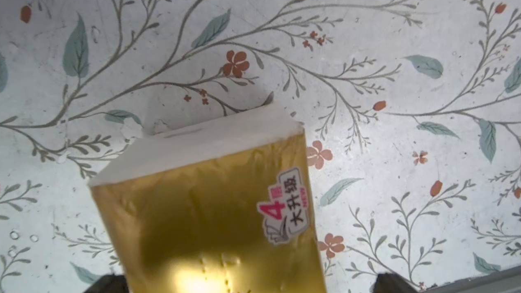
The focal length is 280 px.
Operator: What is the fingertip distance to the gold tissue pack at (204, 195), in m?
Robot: 0.04 meters
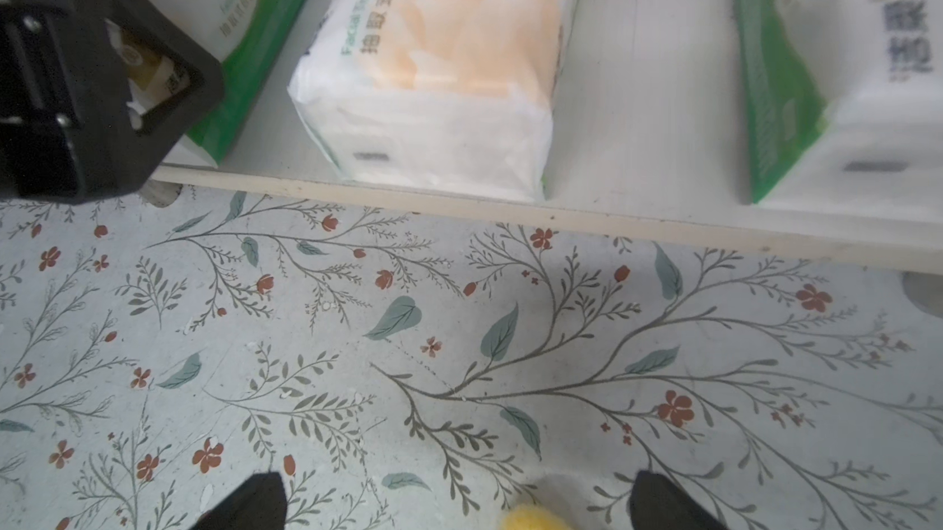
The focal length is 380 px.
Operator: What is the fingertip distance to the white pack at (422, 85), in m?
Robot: 0.11 meters
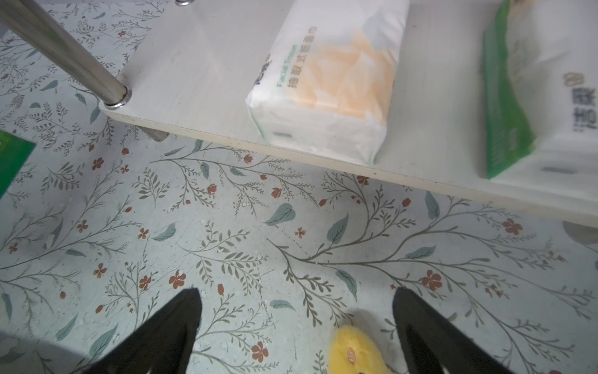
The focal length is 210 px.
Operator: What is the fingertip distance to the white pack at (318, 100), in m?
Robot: 0.10 meters
